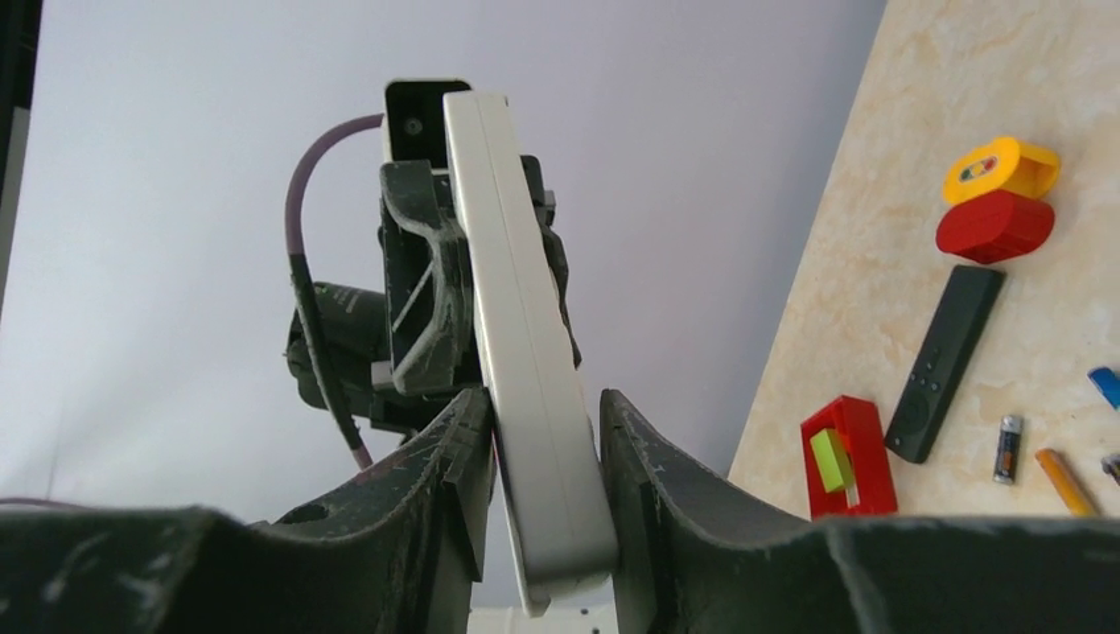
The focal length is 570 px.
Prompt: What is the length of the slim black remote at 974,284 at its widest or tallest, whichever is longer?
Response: 15.0 centimeters

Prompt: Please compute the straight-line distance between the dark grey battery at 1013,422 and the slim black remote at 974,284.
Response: 10.4 centimeters

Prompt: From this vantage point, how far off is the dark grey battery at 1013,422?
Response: 35.4 centimeters

